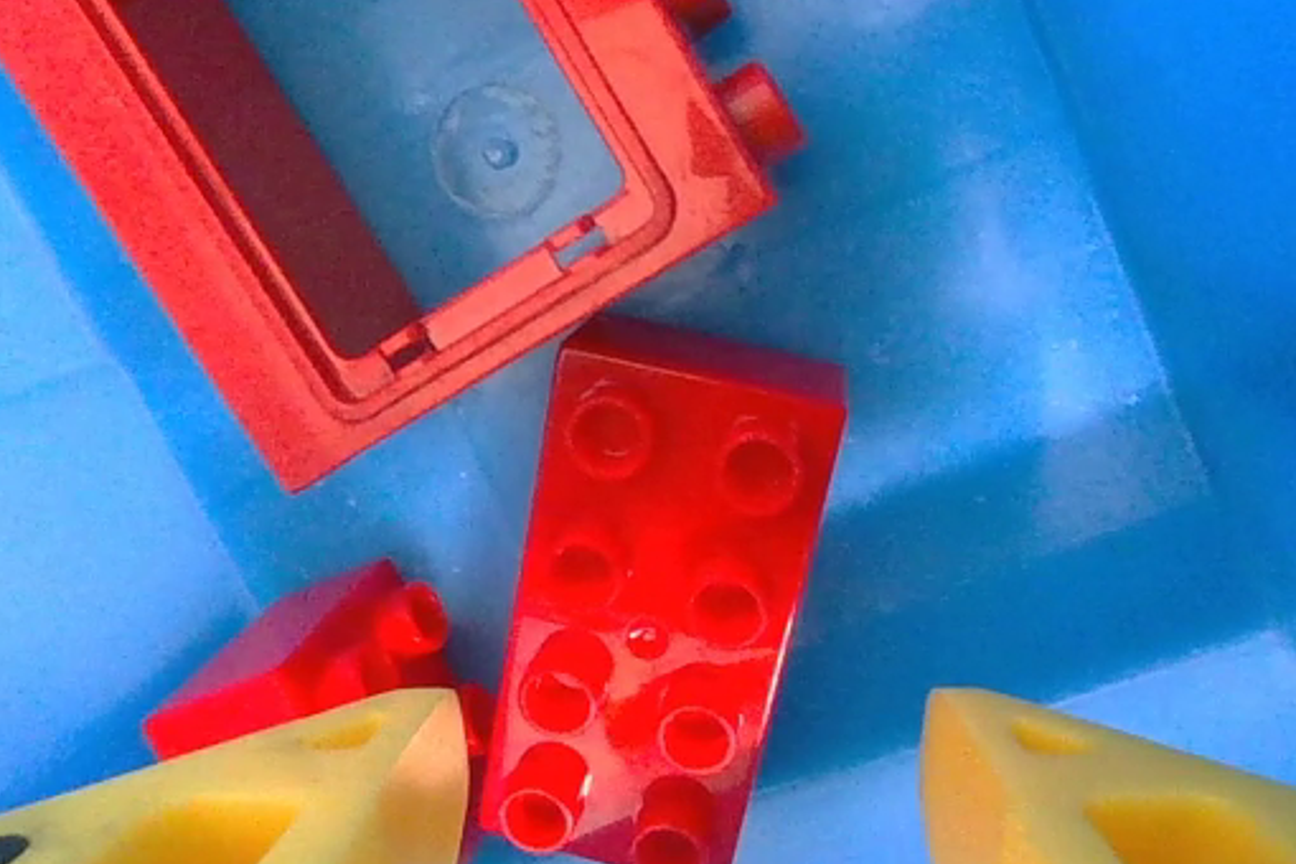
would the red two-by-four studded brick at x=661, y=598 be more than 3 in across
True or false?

False.

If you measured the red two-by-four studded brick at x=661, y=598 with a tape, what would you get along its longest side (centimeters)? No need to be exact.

About 6 cm, I think.

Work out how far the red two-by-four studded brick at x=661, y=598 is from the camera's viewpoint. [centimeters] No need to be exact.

It's 11 cm away.

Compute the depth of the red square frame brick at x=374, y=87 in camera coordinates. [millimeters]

120 mm.

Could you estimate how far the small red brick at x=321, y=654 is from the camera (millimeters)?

Its depth is about 114 mm.

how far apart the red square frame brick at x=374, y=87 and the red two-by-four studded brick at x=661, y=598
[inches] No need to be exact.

My estimate is 3 in.

